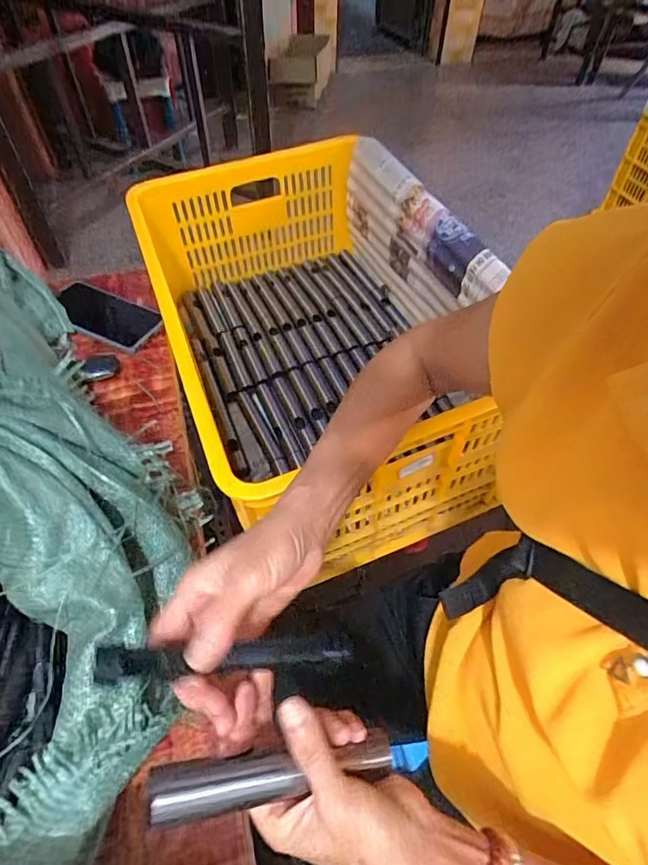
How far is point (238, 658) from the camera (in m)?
0.27
